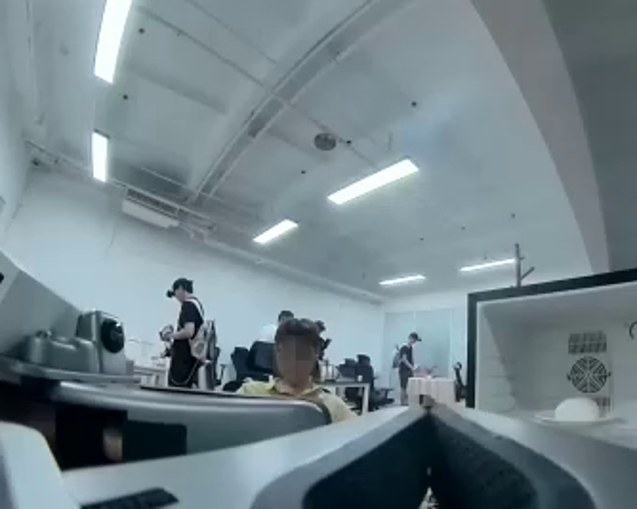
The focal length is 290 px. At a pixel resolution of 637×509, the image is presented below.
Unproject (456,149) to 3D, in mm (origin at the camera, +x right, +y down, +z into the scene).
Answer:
(1492, -1238, 2920)

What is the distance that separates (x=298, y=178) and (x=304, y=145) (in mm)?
684

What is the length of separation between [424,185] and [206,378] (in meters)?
3.38

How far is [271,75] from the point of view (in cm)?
252.3

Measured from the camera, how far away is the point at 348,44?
83.61 inches

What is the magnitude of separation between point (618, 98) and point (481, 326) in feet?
9.47

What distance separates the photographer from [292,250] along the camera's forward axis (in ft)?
19.93

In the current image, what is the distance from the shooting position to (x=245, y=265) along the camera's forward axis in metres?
5.75

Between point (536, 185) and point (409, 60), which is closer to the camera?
point (409, 60)

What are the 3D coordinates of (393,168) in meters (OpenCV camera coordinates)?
(0.642, -0.786, 2.508)

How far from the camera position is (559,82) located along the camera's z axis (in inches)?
30.11

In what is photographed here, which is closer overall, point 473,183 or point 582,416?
point 582,416

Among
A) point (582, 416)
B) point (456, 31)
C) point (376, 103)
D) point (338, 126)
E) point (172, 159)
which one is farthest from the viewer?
point (172, 159)

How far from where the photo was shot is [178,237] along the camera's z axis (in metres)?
5.31

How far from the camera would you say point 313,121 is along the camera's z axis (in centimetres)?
304.8

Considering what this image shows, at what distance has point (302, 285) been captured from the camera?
600.5 centimetres

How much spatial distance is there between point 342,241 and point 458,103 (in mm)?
3482

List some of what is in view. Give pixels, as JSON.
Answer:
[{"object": "plate", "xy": [605, 420]}]
